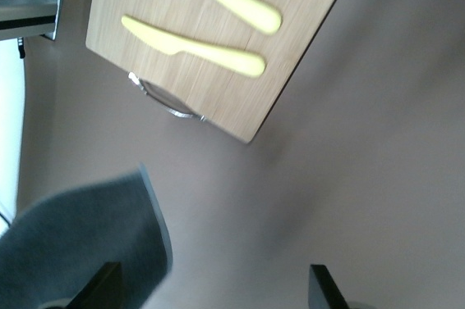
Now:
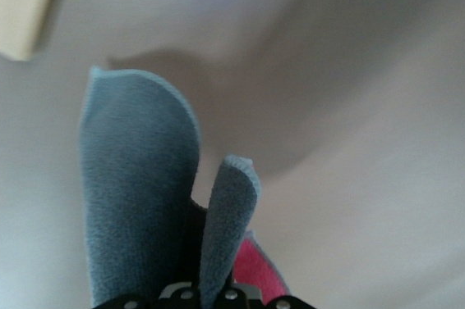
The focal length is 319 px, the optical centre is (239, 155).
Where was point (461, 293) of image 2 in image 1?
out of view
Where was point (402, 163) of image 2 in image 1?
out of view
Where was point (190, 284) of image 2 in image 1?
on the gripper
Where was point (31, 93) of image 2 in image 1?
[245, 159]
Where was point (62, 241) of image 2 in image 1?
[240, 258]
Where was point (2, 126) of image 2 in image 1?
[224, 178]
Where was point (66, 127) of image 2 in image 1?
[261, 181]
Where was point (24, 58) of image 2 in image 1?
[248, 141]
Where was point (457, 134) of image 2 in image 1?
out of view
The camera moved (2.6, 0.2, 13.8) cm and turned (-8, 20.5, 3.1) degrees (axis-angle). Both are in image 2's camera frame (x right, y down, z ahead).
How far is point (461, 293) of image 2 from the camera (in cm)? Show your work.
Match in image 1: out of view, so can't triangulate
Depth ≈ 41.8 cm
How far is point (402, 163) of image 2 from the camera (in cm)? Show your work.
Match in image 1: out of view, so can't triangulate
Depth ≈ 29.3 cm
